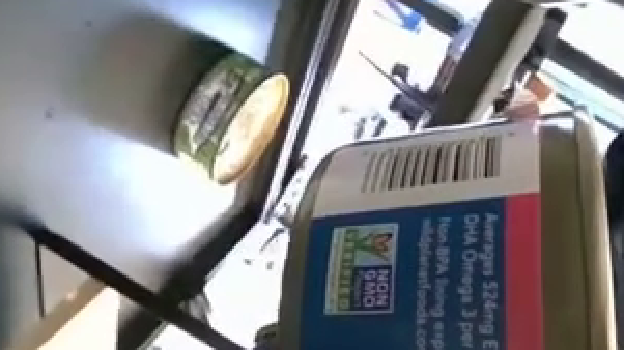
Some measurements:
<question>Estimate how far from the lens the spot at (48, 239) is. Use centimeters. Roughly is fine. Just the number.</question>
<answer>33</answer>
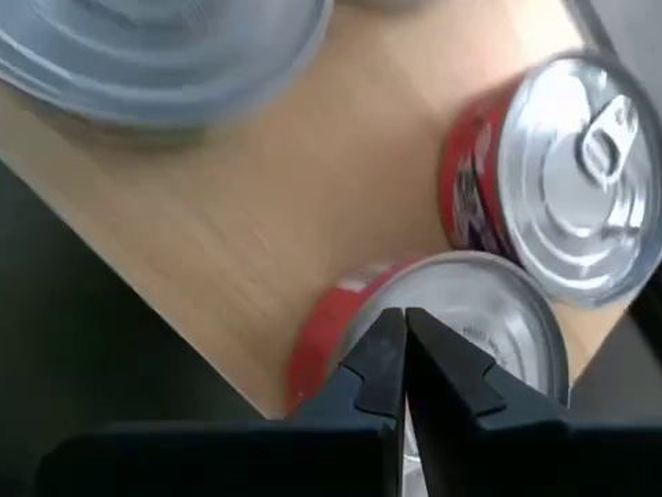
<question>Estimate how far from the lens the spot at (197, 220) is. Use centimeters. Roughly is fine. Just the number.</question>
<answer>13</answer>
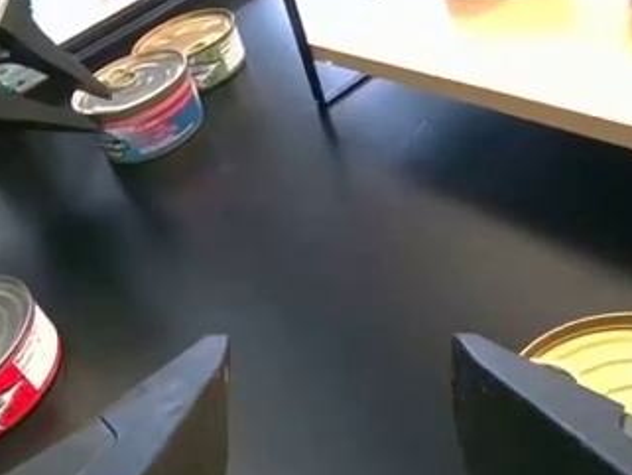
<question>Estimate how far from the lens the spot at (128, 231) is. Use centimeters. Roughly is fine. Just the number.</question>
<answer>38</answer>
